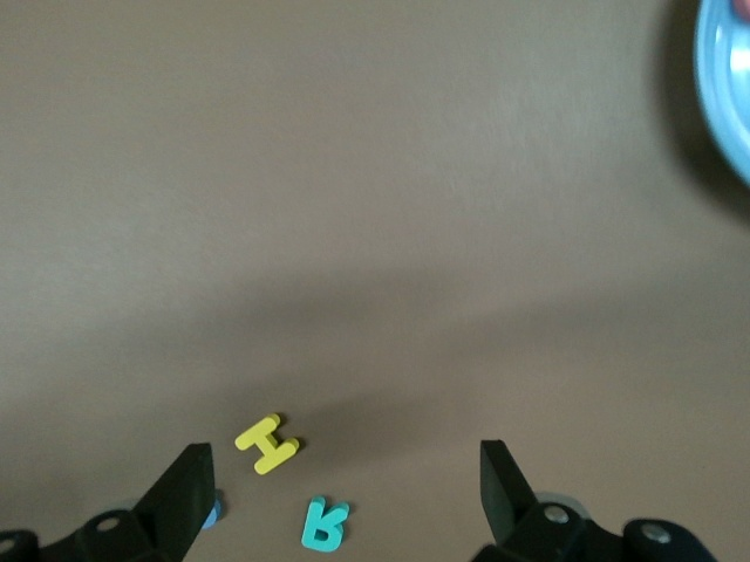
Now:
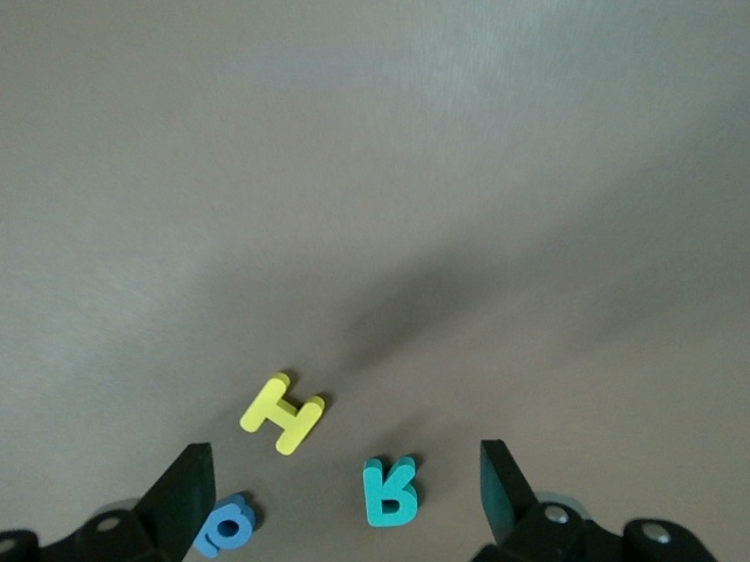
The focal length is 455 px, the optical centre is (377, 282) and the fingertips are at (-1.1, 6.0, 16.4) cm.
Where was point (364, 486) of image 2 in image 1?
[307, 515]
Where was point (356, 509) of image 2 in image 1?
[296, 530]
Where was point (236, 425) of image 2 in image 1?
[231, 441]
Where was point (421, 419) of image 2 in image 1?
[364, 478]
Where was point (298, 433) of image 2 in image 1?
[273, 461]
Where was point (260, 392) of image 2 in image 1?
[256, 424]
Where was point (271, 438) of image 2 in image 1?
[253, 458]
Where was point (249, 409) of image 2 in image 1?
[244, 433]
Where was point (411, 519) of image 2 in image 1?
[334, 549]
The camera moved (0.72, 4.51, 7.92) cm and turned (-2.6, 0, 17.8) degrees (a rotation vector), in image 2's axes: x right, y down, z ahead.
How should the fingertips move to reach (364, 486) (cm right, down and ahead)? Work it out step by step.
Same point in image 1: (307, 515)
Lens distortion: small
With the camera's turn undone = (307, 515) rotated by (2.6, 0, -17.8) degrees = (378, 500)
Parallax in x = 378 - 364 = 14 px
Pixels from centre = 378 - 377 = 1 px
Depth = (focal length * move right - pixels from centre * move ahead) / parallax = (455 * 0.72 - 1 * 7.92) / 14 = (327.6 - 7.92) / 14 = 319.68 / 14 = 22.8 cm
Right of the camera = (x - centre x) * depth / focal length = (364 - 377) * 22.8 / 455 = -0.7 cm
Down from the camera = (y - centre y) * depth / focal length = (486 - 282) * 22.8 / 455 = 10.2 cm
From the fingertips = (right, down, depth) - fingertips = (-0.7, 10.2, 22.8) - (-1.1, 6.0, 16.4) = (0.4, 4.2, 6.4) cm
Between the fingers? no
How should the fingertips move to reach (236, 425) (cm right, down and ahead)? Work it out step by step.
Same point in image 1: (231, 441)
Lens distortion: small
With the camera's turn undone = (231, 441) rotated by (2.6, 0, -17.8) degrees = (285, 455)
Parallax in x = 285 - 236 = 49 px
Pixels from centre = 285 - 377 = -92 px
Depth = (focal length * move right - pixels from centre * move ahead) / parallax = (455 * 0.72 - (-92) * 7.92) / 49 = (327.6 - (-728.64)) / 49 = 1056.24 / 49 = 21.6 cm
Right of the camera = (x - centre x) * depth / focal length = (236 - 377) * 21.6 / 455 = -6.7 cm
Down from the camera = (y - centre y) * depth / focal length = (425 - 282) * 21.6 / 455 = 6.8 cm
From the fingertips = (right, down, depth) - fingertips = (-6.7, 6.8, 21.6) - (-1.1, 6.0, 16.4) = (-5.6, 0.8, 5.2) cm
Between the fingers? no
